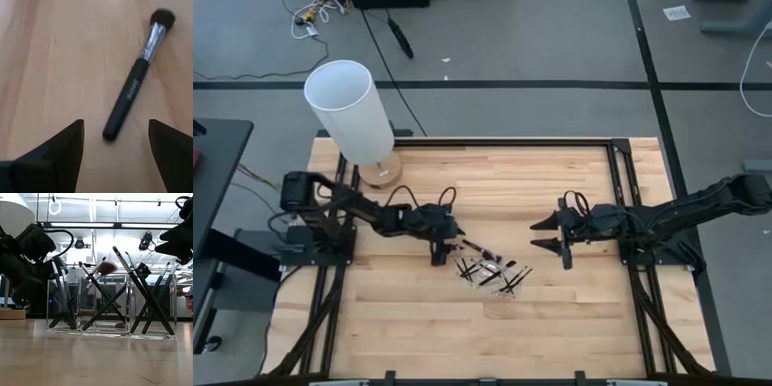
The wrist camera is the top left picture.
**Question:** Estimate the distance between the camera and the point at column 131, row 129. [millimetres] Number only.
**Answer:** 122

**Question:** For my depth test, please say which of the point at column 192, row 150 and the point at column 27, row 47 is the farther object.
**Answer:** point at column 27, row 47

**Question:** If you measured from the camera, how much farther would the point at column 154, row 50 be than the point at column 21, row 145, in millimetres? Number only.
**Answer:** 29

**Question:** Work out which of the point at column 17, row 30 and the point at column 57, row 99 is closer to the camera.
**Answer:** point at column 57, row 99

